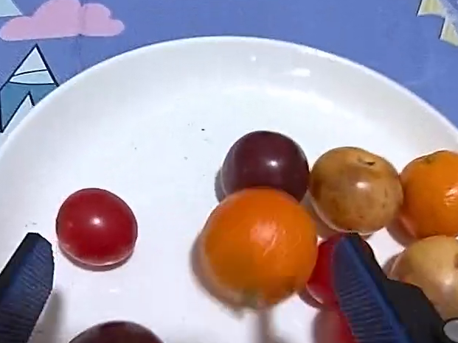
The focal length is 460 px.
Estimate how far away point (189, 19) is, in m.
0.321
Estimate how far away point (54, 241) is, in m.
0.185
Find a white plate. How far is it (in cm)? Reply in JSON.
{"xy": [143, 126], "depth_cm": 23.2}
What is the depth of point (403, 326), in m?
0.076
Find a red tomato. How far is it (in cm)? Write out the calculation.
Position in the image: (94, 223)
Edge pixels: (55, 227), (136, 227)
Size in the image = 136 - 55 = 81 px
Actual size ≈ 3.2 cm
Depth = focal length · actual size / size in the image = 460 · 3.2 / 81 = 18.2 cm
